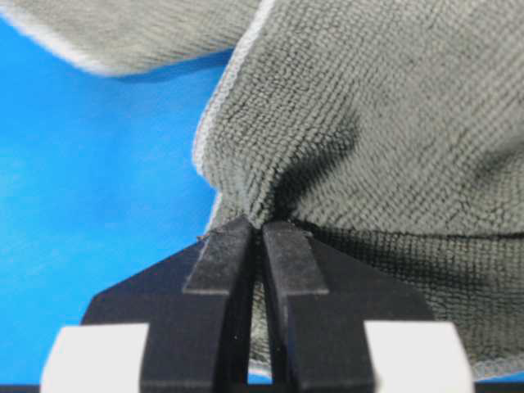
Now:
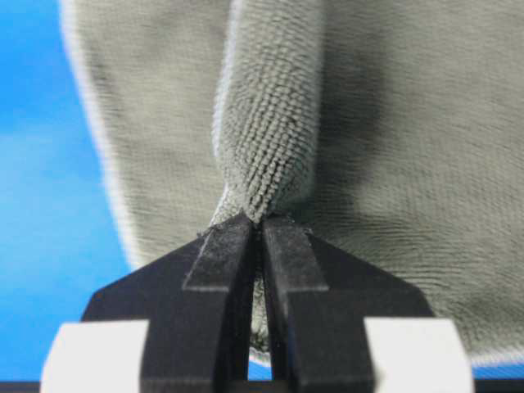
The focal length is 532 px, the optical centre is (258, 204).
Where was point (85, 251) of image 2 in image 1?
[48, 286]
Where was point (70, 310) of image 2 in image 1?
[17, 345]
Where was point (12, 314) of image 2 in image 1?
out of view
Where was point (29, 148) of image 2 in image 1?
[11, 162]
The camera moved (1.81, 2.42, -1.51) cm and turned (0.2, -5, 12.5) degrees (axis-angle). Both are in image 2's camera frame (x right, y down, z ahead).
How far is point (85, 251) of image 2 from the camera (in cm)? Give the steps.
In image 1: (48, 286)
Lens distortion: small
Corrected for the turn = (48, 286) rotated by (-0.2, 5, -12.5) degrees = (122, 323)
Disparity in y = 323 - 251 = 72 px
Pixels from centre = 323 - 204 = 119 px
Depth = (focal length * move down - pixels from centre * move ahead) / disparity = (532 * 2.42 - 119 * (-1.51)) / 72 = (1287.44 - (-179.69)) / 72 = 1467.13 / 72 = 20.4 cm
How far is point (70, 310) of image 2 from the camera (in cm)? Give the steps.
In image 1: (17, 345)
Lens distortion: small
Corrected for the turn = (17, 345) rotated by (-0.2, 5, -12.5) degrees = (105, 385)
Disparity in y = 385 - 310 = 75 px
Pixels from centre = 385 - 204 = 181 px
Depth = (focal length * move down - pixels from centre * move ahead) / disparity = (532 * 2.42 - 181 * (-1.51)) / 75 = (1287.44 - (-273.31)) / 75 = 1560.75 / 75 = 20.8 cm
